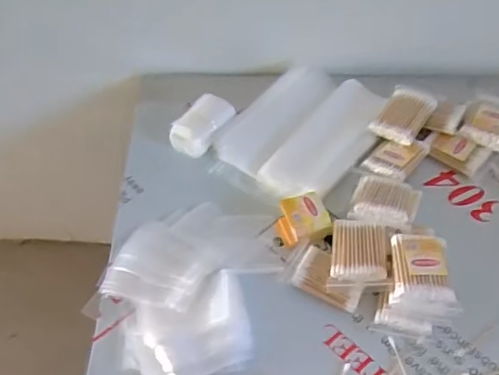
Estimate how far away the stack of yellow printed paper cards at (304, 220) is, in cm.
64.5
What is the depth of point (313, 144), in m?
0.698
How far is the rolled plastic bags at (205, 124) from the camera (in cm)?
73.6
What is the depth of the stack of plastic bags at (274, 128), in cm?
73.8
